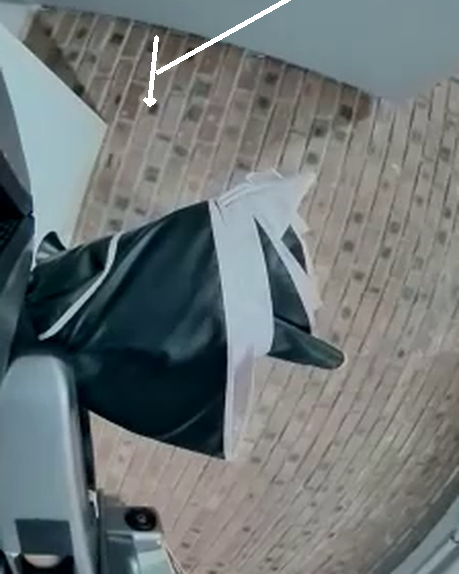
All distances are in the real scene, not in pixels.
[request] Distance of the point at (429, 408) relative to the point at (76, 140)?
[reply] 1378 mm
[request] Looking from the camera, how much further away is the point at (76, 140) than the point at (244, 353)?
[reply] 482 mm
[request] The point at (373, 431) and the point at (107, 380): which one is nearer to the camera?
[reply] the point at (107, 380)
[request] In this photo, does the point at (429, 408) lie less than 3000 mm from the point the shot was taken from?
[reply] yes
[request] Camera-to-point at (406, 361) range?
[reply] 976 mm
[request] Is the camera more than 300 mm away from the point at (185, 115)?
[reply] yes
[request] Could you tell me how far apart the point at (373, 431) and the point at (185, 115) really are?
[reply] 1164 mm
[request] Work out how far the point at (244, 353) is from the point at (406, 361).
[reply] 1049 mm
